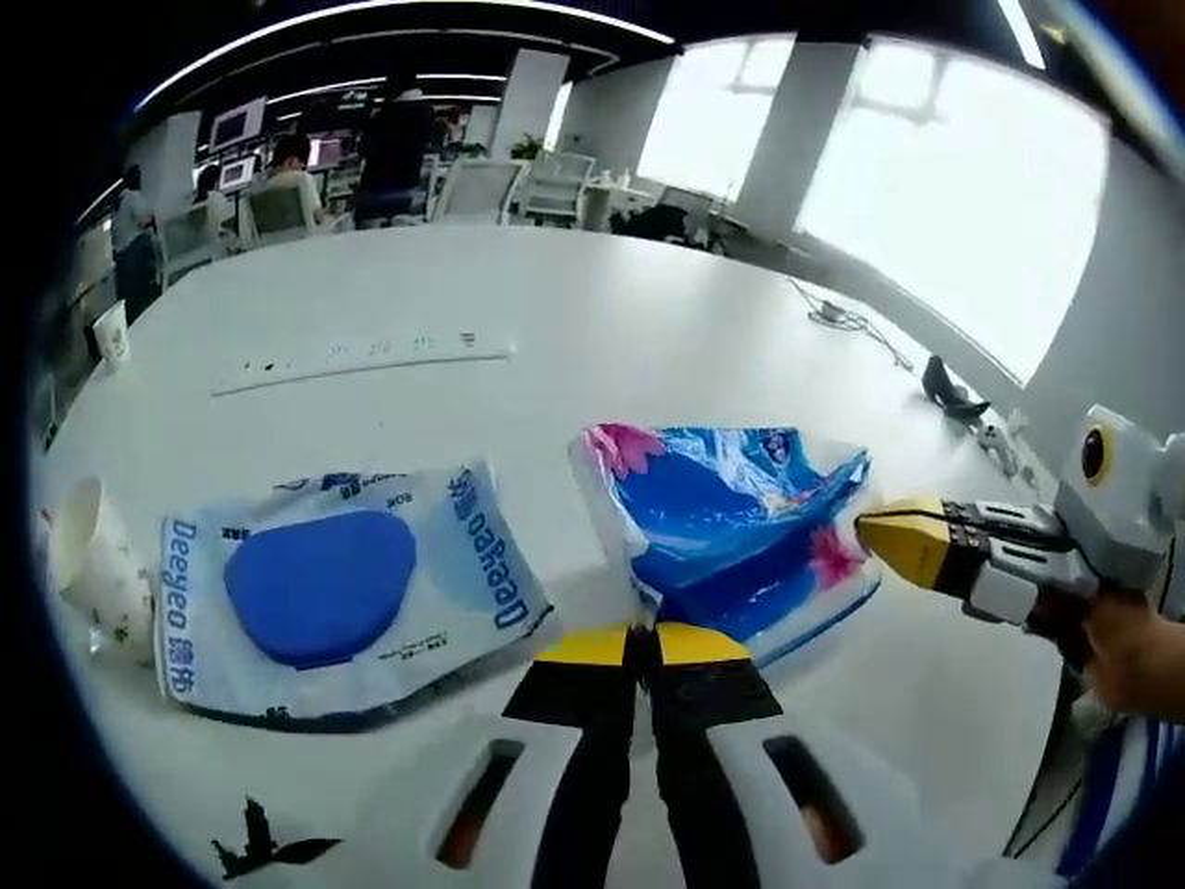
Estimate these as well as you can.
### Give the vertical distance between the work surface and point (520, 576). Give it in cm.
roughly 2.6 centimetres

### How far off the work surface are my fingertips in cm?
roughly 5.4 centimetres

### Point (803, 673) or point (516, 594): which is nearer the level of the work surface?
point (803, 673)

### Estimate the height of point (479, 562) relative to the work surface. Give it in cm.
roughly 1.5 centimetres

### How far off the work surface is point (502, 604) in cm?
roughly 1.8 centimetres

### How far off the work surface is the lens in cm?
roughly 17.1 centimetres

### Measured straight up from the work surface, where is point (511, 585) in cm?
roughly 2.2 centimetres

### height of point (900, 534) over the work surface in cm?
roughly 8.4 centimetres

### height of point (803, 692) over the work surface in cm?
roughly 0.0 centimetres

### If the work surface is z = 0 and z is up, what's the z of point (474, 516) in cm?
roughly 1.8 centimetres

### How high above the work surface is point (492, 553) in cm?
roughly 2.0 centimetres

